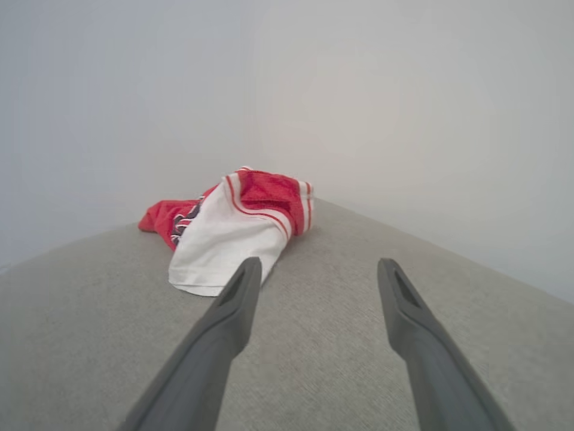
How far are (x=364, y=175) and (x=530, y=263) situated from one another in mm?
324

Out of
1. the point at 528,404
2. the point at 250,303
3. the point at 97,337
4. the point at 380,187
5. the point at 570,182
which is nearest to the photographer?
the point at 250,303

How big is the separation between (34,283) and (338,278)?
0.352 meters

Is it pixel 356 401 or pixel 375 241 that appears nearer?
pixel 356 401

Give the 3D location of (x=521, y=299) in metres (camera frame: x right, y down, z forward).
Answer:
(0.242, 0.087, 0.283)

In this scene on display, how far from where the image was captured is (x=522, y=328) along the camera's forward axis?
0.247 meters

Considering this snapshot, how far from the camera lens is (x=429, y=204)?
0.533 metres

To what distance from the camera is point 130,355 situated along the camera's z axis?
0.257m

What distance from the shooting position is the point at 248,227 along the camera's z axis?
0.321 meters

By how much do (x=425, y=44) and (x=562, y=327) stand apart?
44.3cm

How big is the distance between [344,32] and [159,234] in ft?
1.591

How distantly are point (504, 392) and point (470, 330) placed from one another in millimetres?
57

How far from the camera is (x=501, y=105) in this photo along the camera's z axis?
1.355 ft

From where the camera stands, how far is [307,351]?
238mm

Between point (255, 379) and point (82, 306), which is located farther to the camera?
point (82, 306)

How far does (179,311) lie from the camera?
0.962 ft

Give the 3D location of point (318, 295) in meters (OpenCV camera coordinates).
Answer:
(0.031, 0.080, 0.295)

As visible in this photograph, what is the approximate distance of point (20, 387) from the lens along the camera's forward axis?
9.88 inches

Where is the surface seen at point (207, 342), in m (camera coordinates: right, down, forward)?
(-0.020, 0.032, 0.077)

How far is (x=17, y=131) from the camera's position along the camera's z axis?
745mm

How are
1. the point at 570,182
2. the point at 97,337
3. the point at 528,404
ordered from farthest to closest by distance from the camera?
the point at 570,182 → the point at 97,337 → the point at 528,404

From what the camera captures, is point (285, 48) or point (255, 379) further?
point (285, 48)

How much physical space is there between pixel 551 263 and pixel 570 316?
8.43 inches
